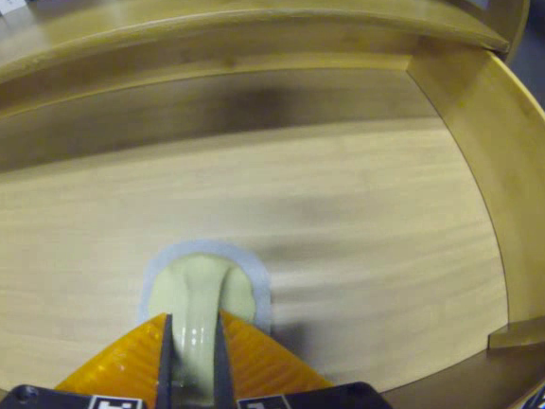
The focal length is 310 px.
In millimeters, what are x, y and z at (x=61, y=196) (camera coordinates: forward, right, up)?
(201, -165, 6)

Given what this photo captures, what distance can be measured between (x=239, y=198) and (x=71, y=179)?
14.1cm

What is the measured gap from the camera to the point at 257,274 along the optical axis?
182mm

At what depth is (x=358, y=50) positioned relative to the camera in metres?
0.268

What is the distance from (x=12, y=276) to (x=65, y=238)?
0.060 m

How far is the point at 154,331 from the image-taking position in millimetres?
117

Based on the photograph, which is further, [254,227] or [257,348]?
[254,227]

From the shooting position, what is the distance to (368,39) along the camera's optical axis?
25.3cm

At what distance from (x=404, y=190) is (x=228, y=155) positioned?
145 millimetres

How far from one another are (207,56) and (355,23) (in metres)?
0.157

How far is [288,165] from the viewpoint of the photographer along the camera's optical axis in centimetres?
23.2

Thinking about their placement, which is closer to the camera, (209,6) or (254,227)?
(209,6)

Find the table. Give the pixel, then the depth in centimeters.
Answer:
(188, 7), 12.9 centimeters

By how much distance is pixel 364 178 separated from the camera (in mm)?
232

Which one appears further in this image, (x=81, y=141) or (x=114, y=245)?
(x=81, y=141)

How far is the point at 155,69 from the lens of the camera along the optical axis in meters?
0.248

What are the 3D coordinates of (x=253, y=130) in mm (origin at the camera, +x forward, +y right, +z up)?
(245, -14, 70)

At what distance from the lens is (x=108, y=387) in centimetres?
7.0
